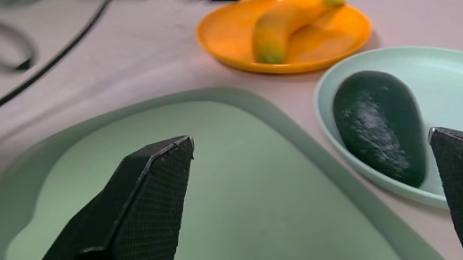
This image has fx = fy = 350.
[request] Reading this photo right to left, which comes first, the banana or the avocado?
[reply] the avocado
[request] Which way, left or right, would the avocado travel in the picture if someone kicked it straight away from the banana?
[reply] right
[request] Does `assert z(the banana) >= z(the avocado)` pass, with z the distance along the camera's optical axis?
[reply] yes
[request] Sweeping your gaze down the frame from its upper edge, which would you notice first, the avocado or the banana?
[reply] the banana
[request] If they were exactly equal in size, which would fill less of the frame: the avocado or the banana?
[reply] the banana
